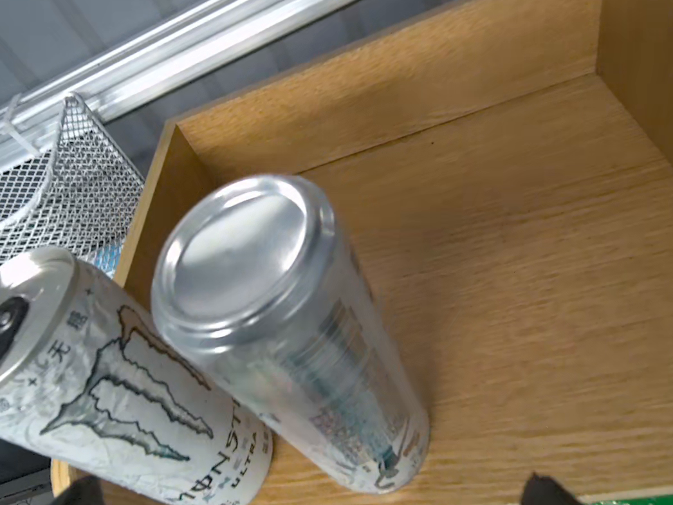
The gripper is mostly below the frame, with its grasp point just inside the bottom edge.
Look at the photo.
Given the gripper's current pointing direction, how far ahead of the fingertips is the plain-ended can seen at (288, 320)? roughly 2.7 centimeters
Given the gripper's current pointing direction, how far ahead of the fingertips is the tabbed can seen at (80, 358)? roughly 4.4 centimeters
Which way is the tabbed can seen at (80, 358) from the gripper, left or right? left
